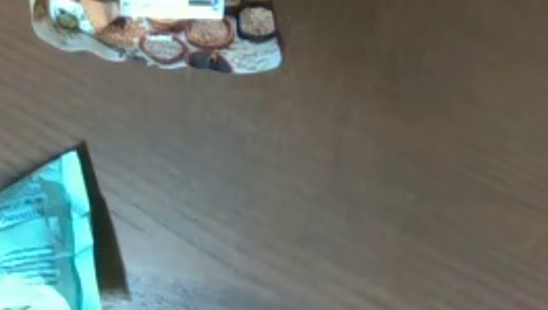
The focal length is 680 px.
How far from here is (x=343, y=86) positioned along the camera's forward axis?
324 millimetres

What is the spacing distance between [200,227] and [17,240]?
0.086 metres

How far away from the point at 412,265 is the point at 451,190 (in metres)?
0.039

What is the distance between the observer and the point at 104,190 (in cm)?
31.9

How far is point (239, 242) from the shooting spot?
32.4cm

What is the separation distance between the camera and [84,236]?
30.0 cm

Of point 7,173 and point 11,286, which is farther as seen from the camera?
point 7,173

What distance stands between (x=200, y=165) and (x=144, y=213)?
0.035 meters

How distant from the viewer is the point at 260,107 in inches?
12.70

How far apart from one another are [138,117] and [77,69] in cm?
3.8

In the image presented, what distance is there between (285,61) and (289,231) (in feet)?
0.263

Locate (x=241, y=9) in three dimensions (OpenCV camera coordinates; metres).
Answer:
(-0.016, -0.068, 0.313)

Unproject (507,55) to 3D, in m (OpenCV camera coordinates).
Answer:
(0.106, -0.046, 0.328)

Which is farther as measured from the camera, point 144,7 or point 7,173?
point 7,173

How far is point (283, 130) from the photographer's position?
323 millimetres

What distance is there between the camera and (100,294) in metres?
0.320

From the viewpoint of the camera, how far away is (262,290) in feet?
1.066

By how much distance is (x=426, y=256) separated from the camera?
328 mm

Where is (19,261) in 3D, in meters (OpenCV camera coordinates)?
(-0.108, 0.045, 0.277)

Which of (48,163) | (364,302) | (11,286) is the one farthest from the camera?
(364,302)

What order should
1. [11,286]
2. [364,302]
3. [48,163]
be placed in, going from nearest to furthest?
[11,286] < [48,163] < [364,302]

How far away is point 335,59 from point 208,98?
6.2 cm

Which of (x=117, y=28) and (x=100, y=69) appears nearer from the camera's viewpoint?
(x=117, y=28)
